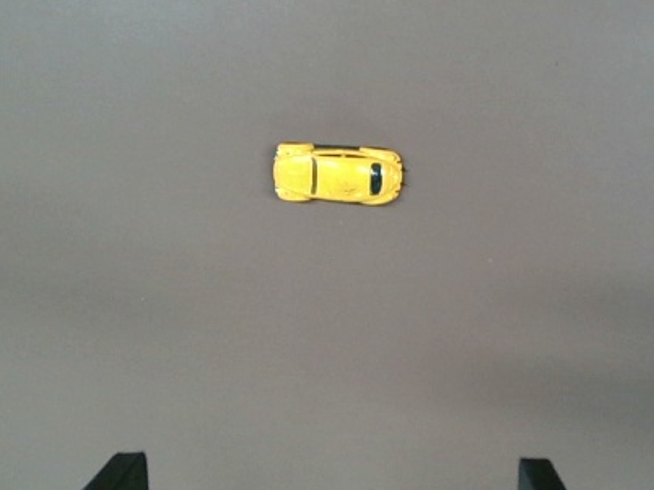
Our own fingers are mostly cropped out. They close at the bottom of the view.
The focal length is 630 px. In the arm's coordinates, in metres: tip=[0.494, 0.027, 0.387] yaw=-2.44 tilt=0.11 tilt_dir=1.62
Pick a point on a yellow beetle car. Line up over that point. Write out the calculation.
Yellow beetle car: at (355, 175)
Spot straight below the gripper: (392, 220)
Offset right in the picture ≈ -0.028 m
Offset up in the picture ≈ 0.042 m
Picture right, in the arm's axes = (cos(yaw), sin(yaw)) = (cos(-2.44), sin(-2.44)) = (-0.764, -0.645)
Picture up, in the arm's axes = (-sin(yaw), cos(yaw)) = (0.645, -0.764)
Move = offset right · picture right + offset up · picture up = -0.028 · (-0.764, -0.645) + 0.042 · (0.645, -0.764) = (0.048, -0.014) m
Target = tip + move = (0.494, 0.027) + (0.048, -0.014) = (0.542, 0.013) m
Distance to move = √(0.048² + (-0.014)²) = 0.050 m
Lined up before moving (within 0.02 m)? 0.050 ≥ 0.02, so no
